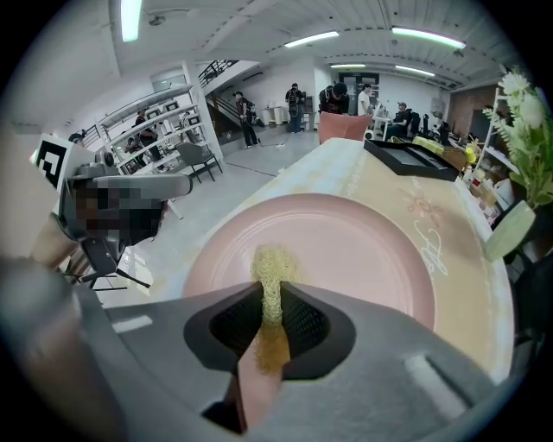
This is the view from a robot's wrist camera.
What is the depth value of the point at <383, 266>, in centimetres? 12
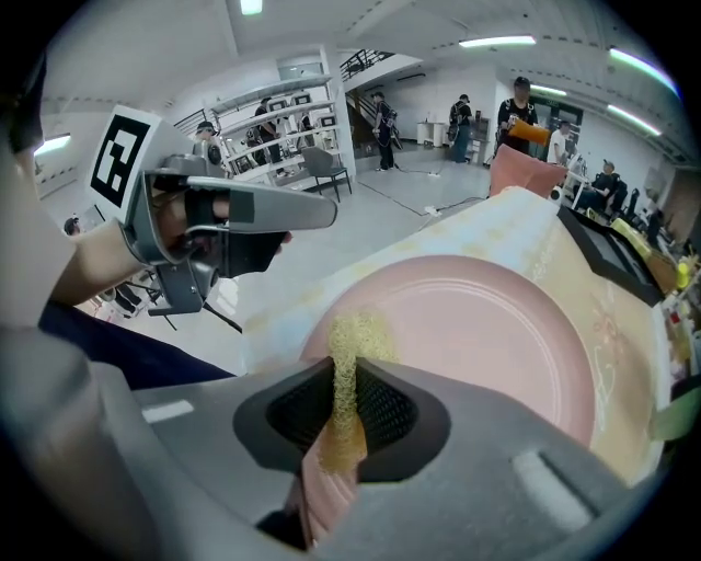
What is the depth value of the point at <440, 315>, in centimetres? 14
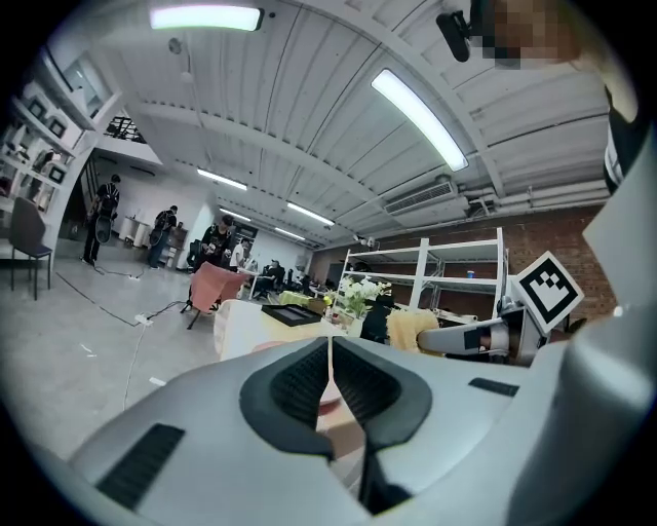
What is the depth value of the point at <348, 231>, in centimetres? 474
